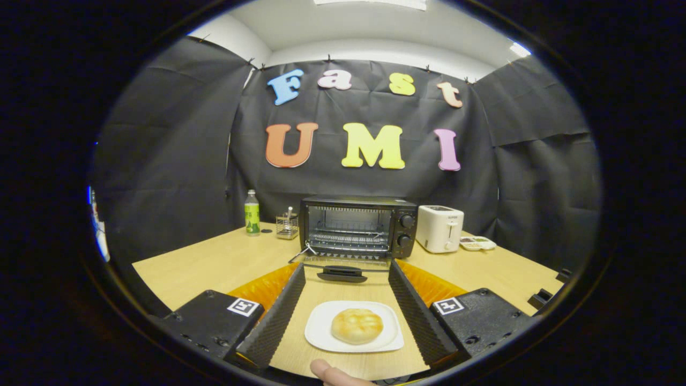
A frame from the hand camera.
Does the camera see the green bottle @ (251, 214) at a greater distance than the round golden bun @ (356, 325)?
yes

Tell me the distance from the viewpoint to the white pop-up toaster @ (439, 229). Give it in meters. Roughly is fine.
0.50 meters

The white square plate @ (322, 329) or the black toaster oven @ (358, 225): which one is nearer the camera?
the white square plate

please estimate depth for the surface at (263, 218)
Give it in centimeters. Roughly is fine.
90 centimeters

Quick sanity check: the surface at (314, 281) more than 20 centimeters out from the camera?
yes

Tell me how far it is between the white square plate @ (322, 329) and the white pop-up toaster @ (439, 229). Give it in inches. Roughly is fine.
18 inches

